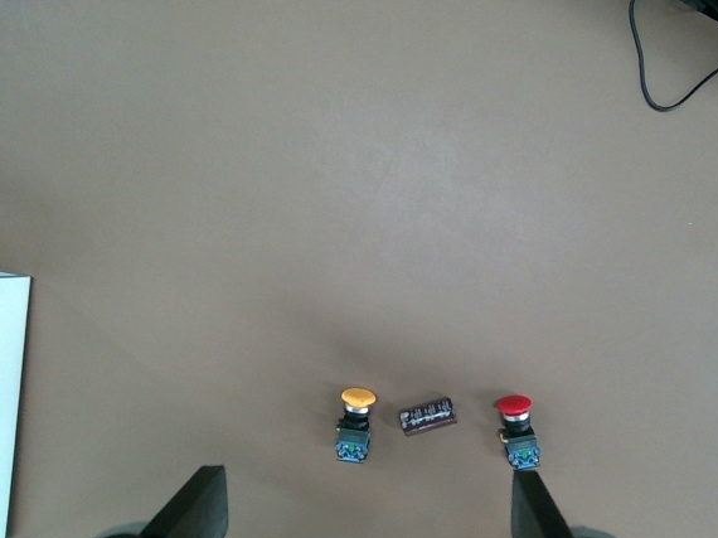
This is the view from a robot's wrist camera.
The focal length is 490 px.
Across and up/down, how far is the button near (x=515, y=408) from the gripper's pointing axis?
Right: 13.8 cm and down: 10.3 cm
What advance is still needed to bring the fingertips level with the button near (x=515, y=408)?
37.7 cm
